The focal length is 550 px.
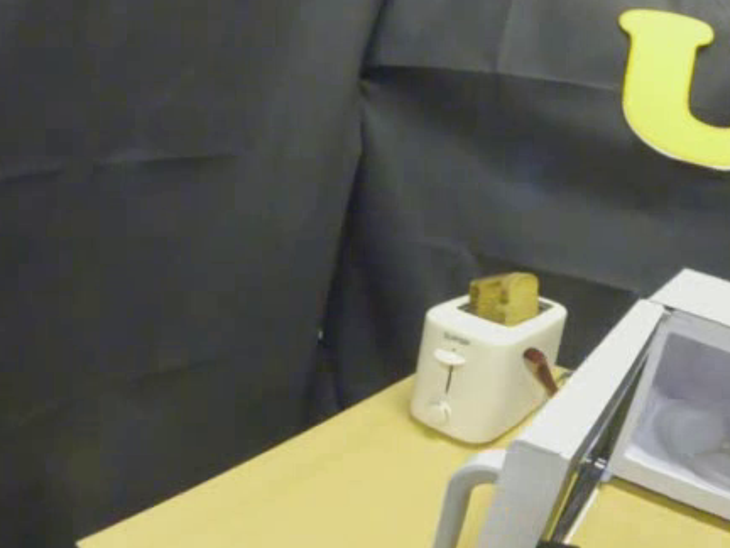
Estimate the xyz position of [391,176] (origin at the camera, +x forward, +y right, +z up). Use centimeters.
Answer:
(110.9, 5.1, 23.1)

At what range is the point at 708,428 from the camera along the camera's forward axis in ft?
1.821

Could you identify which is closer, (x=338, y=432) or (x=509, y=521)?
(x=509, y=521)

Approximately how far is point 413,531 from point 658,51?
973 millimetres

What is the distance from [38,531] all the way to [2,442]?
0.693 feet

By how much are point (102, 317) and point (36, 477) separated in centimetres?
32.2

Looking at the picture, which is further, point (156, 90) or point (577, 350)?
point (577, 350)

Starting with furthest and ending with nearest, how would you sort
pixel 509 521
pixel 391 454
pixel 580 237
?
pixel 580 237 > pixel 391 454 > pixel 509 521

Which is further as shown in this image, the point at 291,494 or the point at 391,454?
the point at 391,454

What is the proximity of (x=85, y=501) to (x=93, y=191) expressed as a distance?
0.586 metres

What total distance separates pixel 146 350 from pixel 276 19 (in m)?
0.685

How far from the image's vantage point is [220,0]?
768 millimetres

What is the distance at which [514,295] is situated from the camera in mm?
700

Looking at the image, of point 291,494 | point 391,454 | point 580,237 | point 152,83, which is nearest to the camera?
point 291,494

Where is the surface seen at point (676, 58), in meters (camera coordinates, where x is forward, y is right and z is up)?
(0.798, 0.547, 0.474)

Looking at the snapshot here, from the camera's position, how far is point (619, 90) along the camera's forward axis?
0.863 meters

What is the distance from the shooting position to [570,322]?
38.84 inches

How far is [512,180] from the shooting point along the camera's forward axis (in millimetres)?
1001

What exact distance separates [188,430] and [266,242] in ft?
1.391

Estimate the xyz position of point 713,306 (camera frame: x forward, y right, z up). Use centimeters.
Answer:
(54.4, 41.2, -3.2)

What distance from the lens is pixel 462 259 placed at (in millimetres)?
1077

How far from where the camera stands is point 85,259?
2.388ft

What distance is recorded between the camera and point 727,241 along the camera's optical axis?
0.816m
